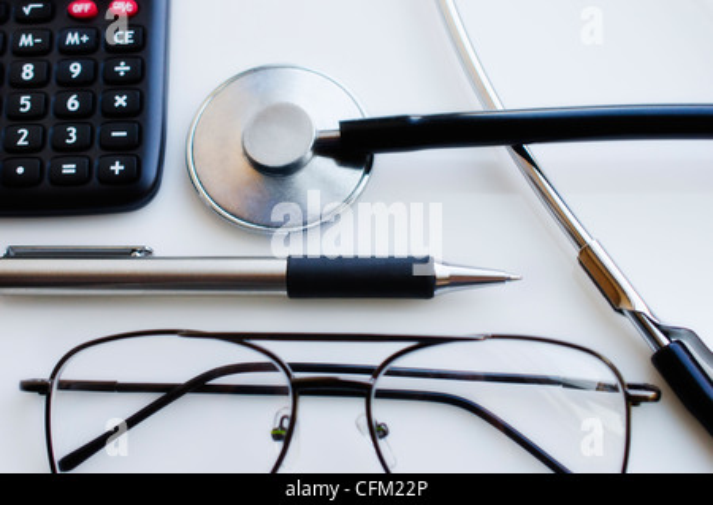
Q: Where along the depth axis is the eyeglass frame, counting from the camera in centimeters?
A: 17.6
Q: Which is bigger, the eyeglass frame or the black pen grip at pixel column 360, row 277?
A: eyeglass frame
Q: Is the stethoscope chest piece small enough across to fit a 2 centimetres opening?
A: no
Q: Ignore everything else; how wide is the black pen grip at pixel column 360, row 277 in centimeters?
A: 0.9
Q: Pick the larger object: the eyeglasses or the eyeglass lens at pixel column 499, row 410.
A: eyeglasses
